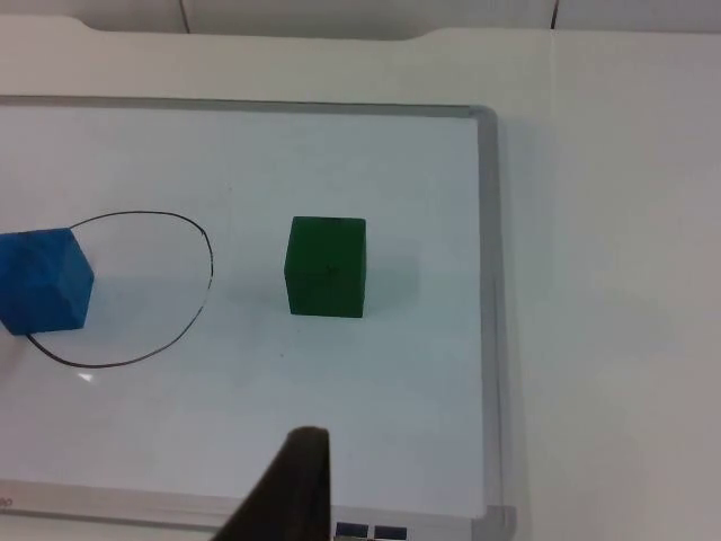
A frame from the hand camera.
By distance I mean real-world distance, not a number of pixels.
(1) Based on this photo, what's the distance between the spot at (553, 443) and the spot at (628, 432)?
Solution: around 4.4 centimetres
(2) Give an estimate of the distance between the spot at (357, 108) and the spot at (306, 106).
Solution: around 4.6 centimetres
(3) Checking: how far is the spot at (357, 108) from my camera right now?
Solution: around 61.1 centimetres
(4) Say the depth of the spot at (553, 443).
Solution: around 40.3 centimetres
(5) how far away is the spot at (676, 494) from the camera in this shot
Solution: around 38.1 centimetres
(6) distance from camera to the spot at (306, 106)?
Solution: around 61.8 centimetres
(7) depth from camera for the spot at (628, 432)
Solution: around 40.6 centimetres
